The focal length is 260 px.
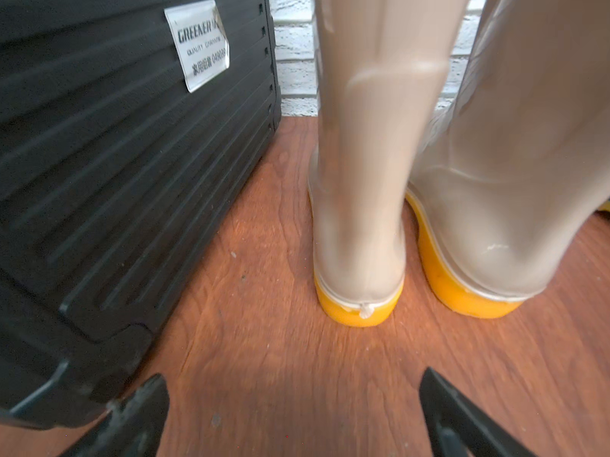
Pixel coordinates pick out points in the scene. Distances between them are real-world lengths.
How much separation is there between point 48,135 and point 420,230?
0.751ft

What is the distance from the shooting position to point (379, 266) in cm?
12.5

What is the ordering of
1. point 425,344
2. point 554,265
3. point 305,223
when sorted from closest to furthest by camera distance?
point 554,265 < point 425,344 < point 305,223

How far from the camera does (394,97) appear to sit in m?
0.070

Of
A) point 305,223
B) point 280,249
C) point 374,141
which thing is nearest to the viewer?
point 374,141

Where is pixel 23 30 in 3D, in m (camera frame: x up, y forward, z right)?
(0.060, 0.081, -0.090)

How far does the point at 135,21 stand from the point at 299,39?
1.068ft

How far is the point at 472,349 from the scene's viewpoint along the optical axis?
6.40 inches

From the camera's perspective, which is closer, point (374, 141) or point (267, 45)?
point (374, 141)

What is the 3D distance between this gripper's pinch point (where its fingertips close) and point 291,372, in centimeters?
6.7

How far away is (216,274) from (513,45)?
21.7 cm

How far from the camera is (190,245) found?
0.602 ft

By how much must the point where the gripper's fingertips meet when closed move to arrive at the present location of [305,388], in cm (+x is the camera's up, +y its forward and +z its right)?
(-3.5, 5.4, 0.4)

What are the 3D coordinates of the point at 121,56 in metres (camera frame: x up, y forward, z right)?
(0.073, 0.116, -0.084)

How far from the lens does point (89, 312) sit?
0.111 m

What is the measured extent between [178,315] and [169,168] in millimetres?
97

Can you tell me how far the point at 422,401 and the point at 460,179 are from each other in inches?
5.10

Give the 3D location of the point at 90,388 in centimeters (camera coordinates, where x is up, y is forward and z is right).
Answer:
(-7.0, 11.4, -10.1)

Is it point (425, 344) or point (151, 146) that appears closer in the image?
point (151, 146)

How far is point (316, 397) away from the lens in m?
0.145

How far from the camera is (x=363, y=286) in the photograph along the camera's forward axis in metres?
0.133

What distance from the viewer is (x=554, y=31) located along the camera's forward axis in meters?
0.103

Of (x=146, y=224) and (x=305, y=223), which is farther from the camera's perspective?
(x=305, y=223)

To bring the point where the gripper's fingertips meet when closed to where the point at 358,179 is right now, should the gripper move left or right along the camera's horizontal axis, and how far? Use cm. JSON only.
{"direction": "right", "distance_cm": 2.2}

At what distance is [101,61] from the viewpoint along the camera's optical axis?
106 millimetres

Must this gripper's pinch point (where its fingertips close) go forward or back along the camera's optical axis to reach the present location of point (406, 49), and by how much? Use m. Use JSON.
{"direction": "back", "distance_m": 0.032}

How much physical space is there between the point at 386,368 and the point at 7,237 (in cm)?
18.2
